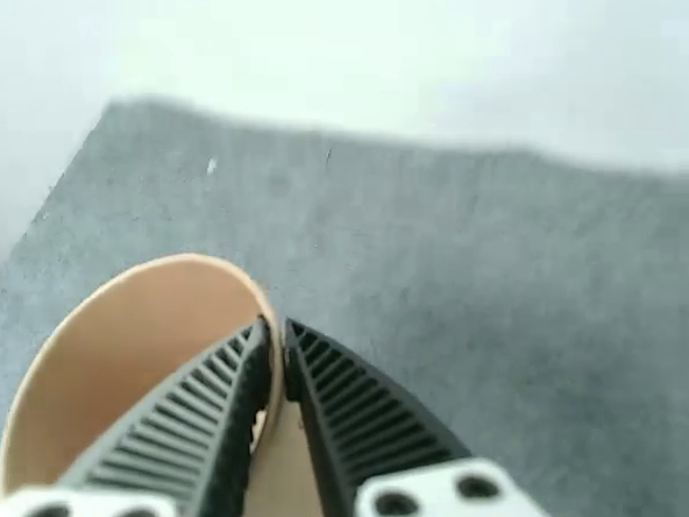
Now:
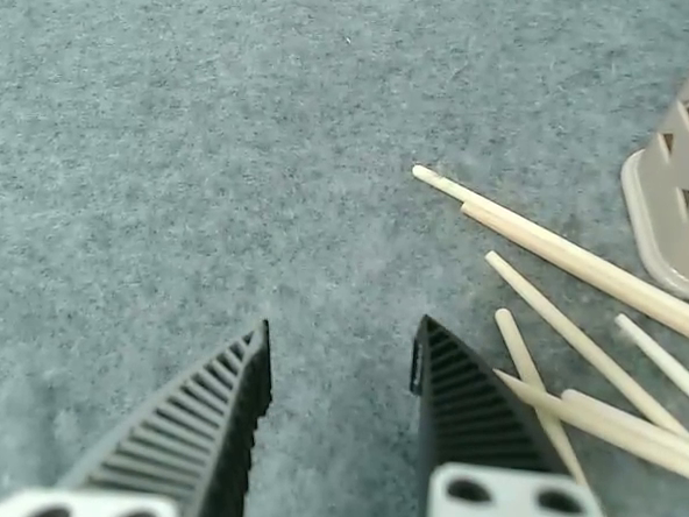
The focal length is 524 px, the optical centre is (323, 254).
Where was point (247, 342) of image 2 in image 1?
on the gripper
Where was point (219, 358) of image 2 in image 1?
on the gripper
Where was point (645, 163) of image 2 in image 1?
out of view
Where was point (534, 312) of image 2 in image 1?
out of view
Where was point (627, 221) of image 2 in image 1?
out of view
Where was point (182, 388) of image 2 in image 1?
on the gripper
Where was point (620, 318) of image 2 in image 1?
out of view
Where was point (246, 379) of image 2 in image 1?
on the gripper
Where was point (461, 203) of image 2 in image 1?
out of view
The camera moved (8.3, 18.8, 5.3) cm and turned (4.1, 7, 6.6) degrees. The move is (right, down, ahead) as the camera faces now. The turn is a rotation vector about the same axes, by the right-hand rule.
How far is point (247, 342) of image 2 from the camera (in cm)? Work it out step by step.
Match in image 1: it moves with the camera, so can't triangulate
Estimated depth: about 12.0 cm
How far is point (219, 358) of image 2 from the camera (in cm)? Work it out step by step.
Match in image 1: it moves with the camera, so can't triangulate
Estimated depth: about 11.2 cm
